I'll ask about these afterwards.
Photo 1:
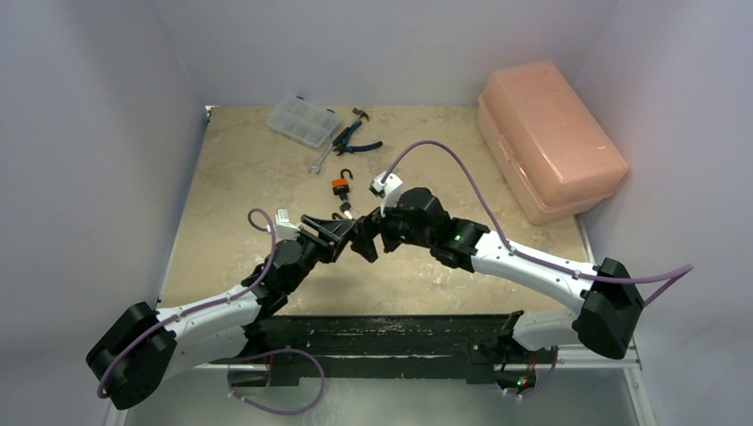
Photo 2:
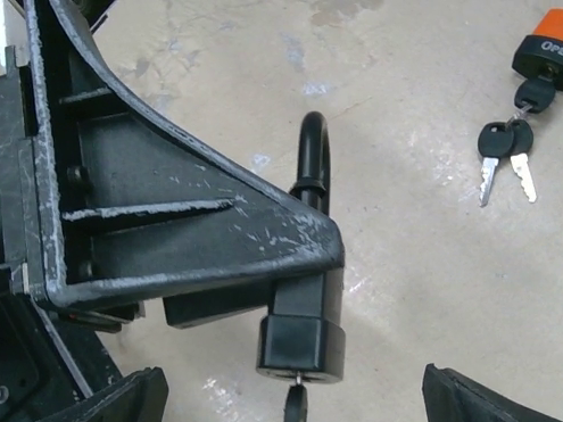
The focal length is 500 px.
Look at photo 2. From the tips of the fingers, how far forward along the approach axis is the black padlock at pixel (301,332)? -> 0.008m along the approach axis.
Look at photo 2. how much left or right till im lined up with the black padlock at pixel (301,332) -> Maybe 0.002m right.
